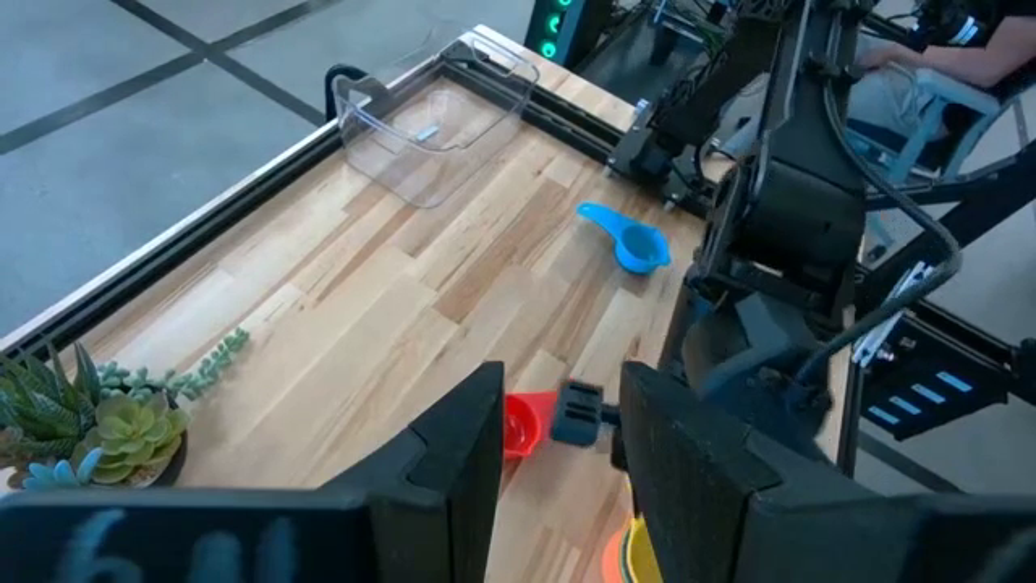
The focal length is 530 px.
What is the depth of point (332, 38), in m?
2.23
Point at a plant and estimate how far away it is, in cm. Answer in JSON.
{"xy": [138, 429], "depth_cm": 37.8}
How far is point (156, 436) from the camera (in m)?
0.38
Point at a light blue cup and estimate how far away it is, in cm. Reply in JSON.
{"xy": [641, 248], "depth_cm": 68.9}
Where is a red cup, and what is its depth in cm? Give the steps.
Location: (526, 405)
Edge pixels: (530, 394), (530, 454)
Apparent size = 454 - 394 = 60 px
Actual size: about 5.9 cm
Distance = focal length * actual size / apparent size = 530 * 5.9 / 60 = 52.1 cm
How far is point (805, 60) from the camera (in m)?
0.32
